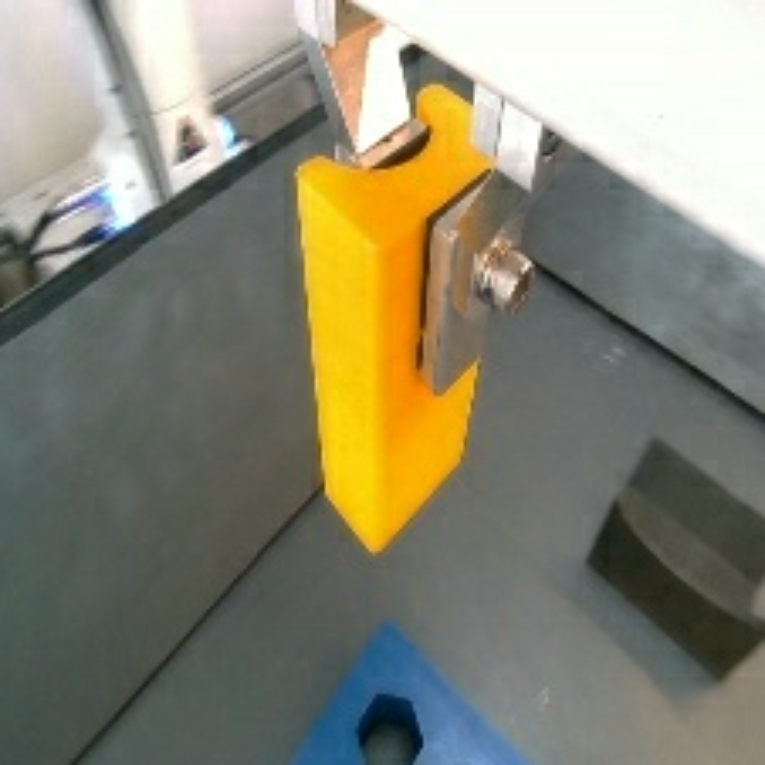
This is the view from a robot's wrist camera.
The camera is 16 in above the table.
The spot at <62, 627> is 2 in above the table.
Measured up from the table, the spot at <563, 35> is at 15 in.
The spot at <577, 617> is 0 in above the table.
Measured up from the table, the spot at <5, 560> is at 4 in.
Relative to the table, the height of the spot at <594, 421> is 0 in.
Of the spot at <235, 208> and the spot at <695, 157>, the spot at <695, 157> is higher.
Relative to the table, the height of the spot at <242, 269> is 5 in.
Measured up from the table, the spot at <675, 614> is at 1 in.
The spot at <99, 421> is 5 in above the table.
